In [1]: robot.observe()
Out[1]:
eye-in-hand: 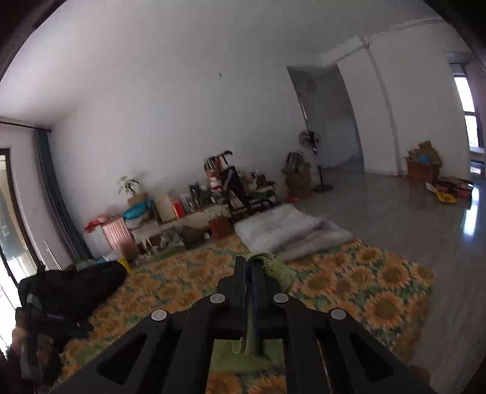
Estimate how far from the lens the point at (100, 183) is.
Looks like 2.10 m.
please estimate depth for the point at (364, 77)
2.11 m or so.
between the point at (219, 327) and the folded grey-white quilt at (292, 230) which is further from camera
Probably the folded grey-white quilt at (292, 230).
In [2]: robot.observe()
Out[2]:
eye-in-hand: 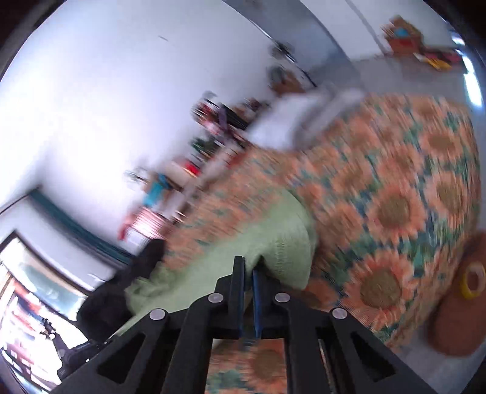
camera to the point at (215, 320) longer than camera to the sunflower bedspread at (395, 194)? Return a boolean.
false
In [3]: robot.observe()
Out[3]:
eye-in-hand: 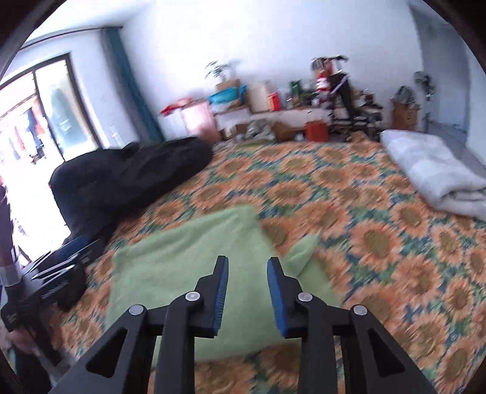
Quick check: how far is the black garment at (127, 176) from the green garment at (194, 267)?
About 0.27 m.
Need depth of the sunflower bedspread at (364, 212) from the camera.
0.23 m from the camera.
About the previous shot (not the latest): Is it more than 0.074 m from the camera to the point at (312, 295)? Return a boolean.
true
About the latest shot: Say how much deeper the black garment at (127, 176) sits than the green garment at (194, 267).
Roughly 0.12 m farther from the camera.
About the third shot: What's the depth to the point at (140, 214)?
Roughly 0.34 m.
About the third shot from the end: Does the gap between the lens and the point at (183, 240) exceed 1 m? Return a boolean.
true
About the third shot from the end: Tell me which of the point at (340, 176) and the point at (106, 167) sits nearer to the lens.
It looks like the point at (106, 167) is nearer.
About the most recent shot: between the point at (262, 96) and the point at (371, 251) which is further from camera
The point at (262, 96), I'd say.
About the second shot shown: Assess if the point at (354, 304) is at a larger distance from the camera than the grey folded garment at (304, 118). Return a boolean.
false
